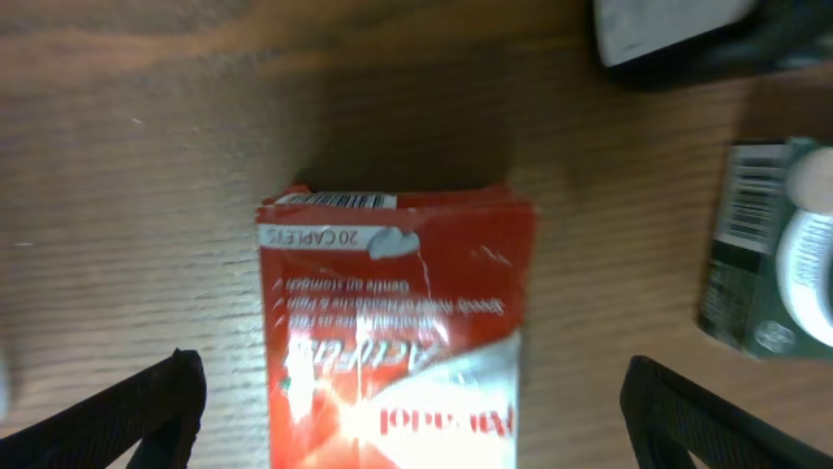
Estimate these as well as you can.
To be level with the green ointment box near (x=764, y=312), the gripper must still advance 3 centimetres.
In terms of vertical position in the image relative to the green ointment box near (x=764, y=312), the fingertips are further down.
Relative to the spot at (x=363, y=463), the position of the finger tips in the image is higher.
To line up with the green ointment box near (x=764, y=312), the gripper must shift right.
